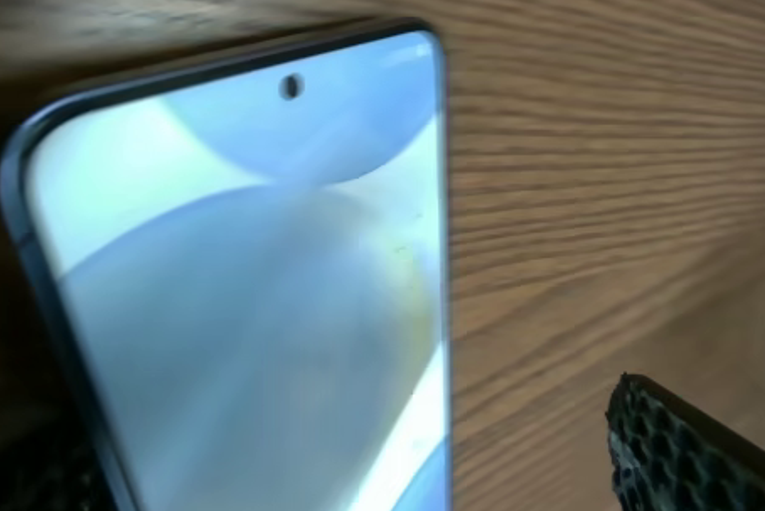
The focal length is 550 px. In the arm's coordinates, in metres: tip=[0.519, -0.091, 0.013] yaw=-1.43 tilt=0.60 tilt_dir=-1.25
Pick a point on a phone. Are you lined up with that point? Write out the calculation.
Phone: at (221, 186)
Spot straight below the gripper: (324, 375)
Gap right in the image ≈ -0.017 m
Gap up in the image ≈ 0.040 m
Image right, in the arm's axes = (cos(yaw), sin(yaw)) = (cos(-1.43), sin(-1.43)) = (0.140, -0.990)
Image up, in the arm's axes = (-sin(yaw), cos(yaw)) = (0.990, 0.140)
Move = gap right × image right + gap up × image up = -0.017 × (0.140, -0.990) + 0.040 × (0.990, 0.140) = (0.037, 0.022) m
Target = tip + move = (0.519, -0.091) + (0.037, 0.022) = (0.556, -0.069) m
Length of the move = √(0.037² + 0.022²) = 0.043 m
Lined up (within 0.02 m)? 0.043 ≥ 0.02, so no
